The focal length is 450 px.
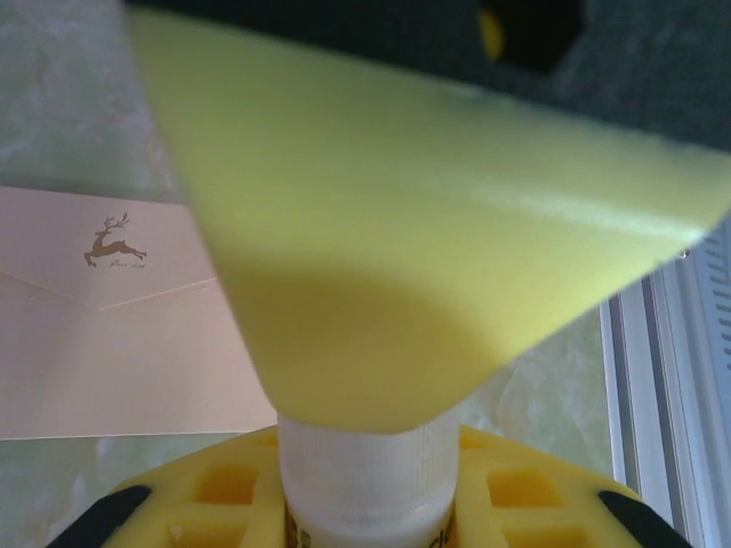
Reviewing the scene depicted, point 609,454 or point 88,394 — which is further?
point 609,454

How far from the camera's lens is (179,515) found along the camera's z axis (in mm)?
59

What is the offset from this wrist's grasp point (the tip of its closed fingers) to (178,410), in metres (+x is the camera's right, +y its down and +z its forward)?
(-0.082, 0.030, 0.099)

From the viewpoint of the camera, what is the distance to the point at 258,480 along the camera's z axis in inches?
2.68

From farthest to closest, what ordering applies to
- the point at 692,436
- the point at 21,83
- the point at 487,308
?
the point at 692,436, the point at 21,83, the point at 487,308

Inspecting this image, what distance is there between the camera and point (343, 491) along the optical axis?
0.057m

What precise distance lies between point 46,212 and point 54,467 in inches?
4.40

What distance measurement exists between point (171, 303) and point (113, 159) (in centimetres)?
8.3

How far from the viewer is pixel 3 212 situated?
20.0 centimetres

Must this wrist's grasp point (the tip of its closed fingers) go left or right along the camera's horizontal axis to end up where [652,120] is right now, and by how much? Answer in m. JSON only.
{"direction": "right", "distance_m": 0.016}

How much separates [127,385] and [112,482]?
0.125 ft

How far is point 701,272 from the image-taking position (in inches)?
12.88

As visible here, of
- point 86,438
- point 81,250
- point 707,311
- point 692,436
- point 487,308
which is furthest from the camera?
point 707,311

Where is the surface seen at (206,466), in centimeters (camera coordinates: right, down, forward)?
(-2.6, 3.1, 7.1)

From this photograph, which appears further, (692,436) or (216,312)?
(692,436)

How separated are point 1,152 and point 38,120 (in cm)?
2.3

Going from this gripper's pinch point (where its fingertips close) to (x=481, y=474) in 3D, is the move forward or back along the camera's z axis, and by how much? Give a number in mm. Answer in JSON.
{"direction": "back", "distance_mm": 26}

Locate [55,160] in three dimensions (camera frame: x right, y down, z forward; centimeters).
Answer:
(-15.1, -5.5, 21.7)

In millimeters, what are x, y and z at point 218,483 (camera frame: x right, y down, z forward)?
(-24, 34, 73)

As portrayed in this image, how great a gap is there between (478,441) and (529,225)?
62 mm

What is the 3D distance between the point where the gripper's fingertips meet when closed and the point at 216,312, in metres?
0.137

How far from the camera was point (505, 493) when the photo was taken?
0.073 meters

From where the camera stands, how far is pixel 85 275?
0.657 ft

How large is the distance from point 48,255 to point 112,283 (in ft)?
0.099

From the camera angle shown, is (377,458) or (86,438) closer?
(377,458)

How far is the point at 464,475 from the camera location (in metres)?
0.068

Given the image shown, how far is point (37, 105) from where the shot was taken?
22.4cm
